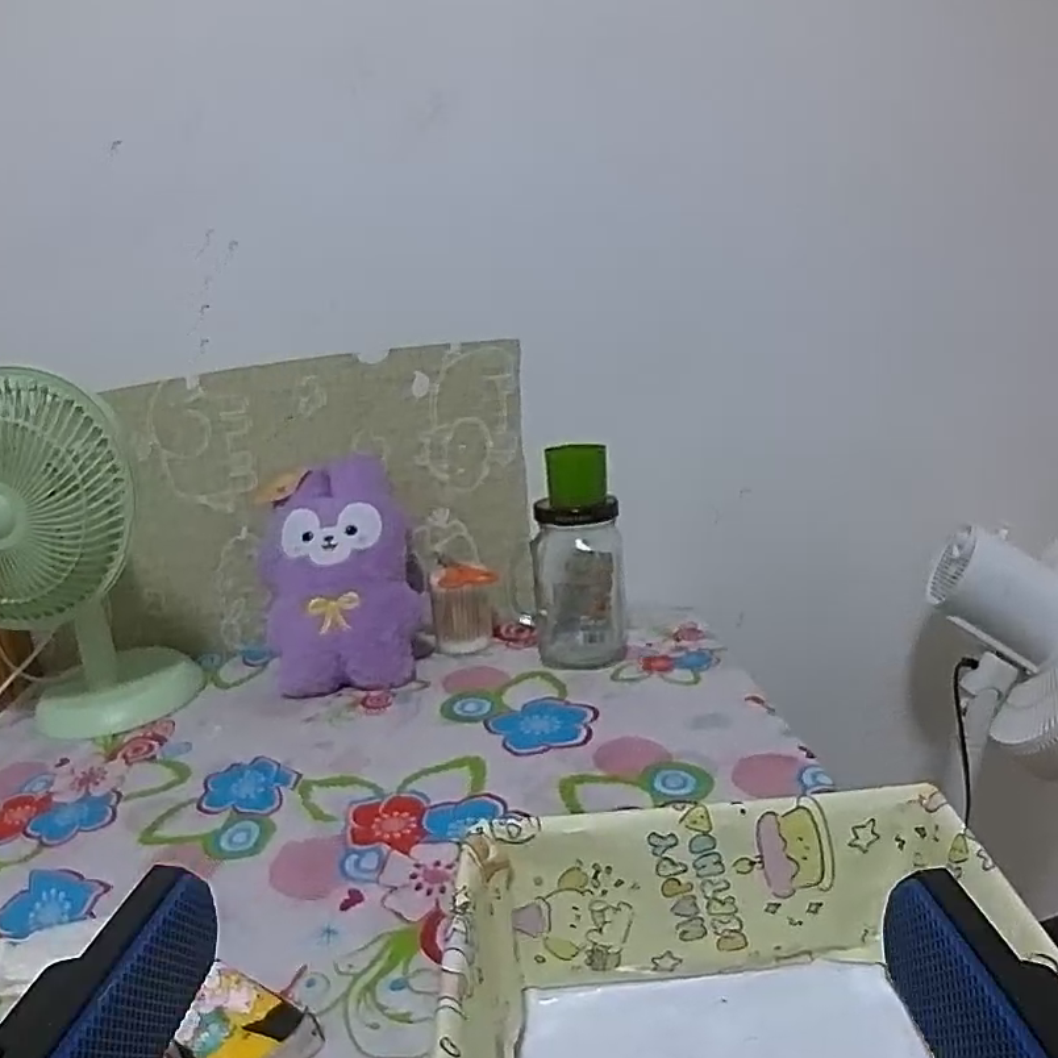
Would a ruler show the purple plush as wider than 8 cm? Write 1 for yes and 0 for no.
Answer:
1
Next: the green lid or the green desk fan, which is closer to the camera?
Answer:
In the comparison between the green lid and the green desk fan, the closer to the camera is the green desk fan.
